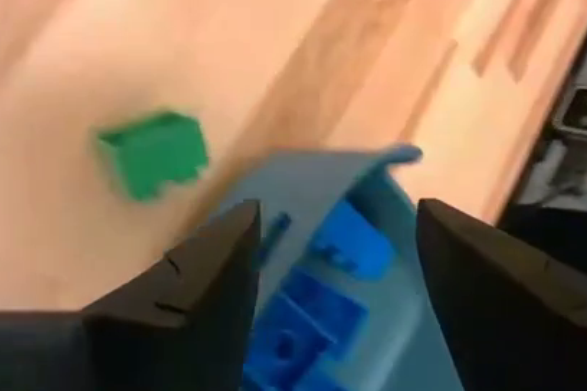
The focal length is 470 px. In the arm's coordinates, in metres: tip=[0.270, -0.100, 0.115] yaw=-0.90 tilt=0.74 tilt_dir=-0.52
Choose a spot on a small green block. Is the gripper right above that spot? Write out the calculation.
Small green block: at (153, 147)
Where the gripper would land: (185, 182)
Offset right in the image: about -0.012 m
Offset up in the image: about 0.014 m
Image right, in the arm's axes = (cos(yaw), sin(yaw)) = (cos(-0.90), sin(-0.90)) = (0.622, -0.783)
Image up, in the arm's axes = (-sin(yaw), cos(yaw)) = (0.783, 0.622)
Move = offset right * image right + offset up * image up = -0.012 * (0.622, -0.783) + 0.014 * (0.783, 0.622) = (0.003, 0.018) m
New position = tip + move = (0.270, -0.100) + (0.003, 0.018) = (0.273, -0.082) m
Length of the move = sqrt(0.003^2 + 0.018^2) = 0.018 m
Lined up (within 0.02 m)? 0.018 < 0.02, so yes
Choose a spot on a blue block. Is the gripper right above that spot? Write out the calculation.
Blue block: at (351, 245)
Where the gripper would land: (185, 182)
Offset right in the image: about 0.081 m
Offset up in the image: about -0.038 m
Image right, in the arm's axes = (cos(yaw), sin(yaw)) = (cos(-0.90), sin(-0.90)) = (0.622, -0.783)
Image up, in the arm's axes = (-sin(yaw), cos(yaw)) = (0.783, 0.622)
Move = offset right * image right + offset up * image up = 0.081 * (0.622, -0.783) + (-0.038) * (0.783, 0.622) = (0.021, -0.087) m
New position = tip + move = (0.270, -0.100) + (0.021, -0.087) = (0.291, -0.187) m
Length of the move = sqrt(0.021^2 + (-0.087)^2) = 0.089 m
Lined up (within 0.02 m)? 0.089 >= 0.02, so no
